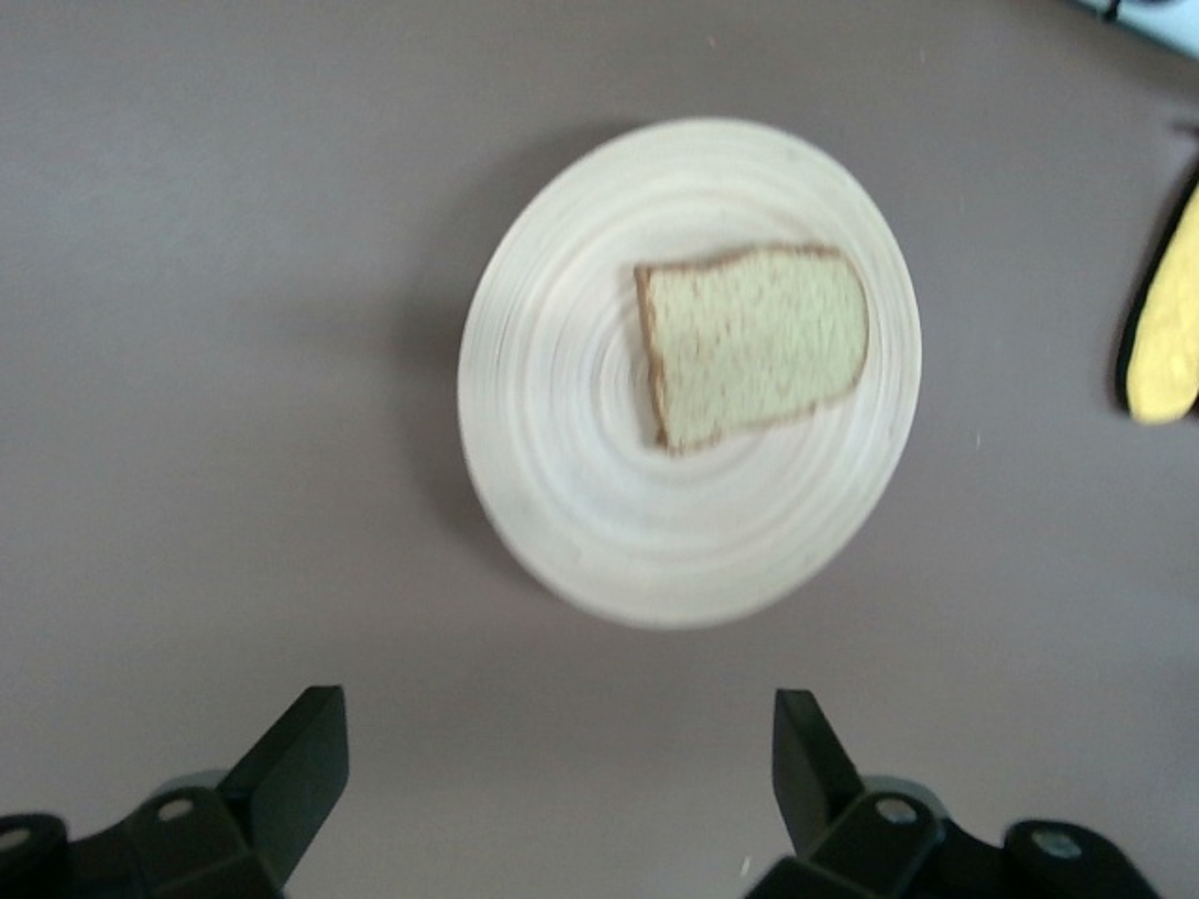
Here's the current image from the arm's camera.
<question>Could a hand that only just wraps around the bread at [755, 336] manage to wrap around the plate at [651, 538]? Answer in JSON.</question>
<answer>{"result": "no"}</answer>
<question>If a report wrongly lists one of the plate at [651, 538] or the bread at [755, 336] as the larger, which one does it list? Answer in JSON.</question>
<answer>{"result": "the bread"}</answer>
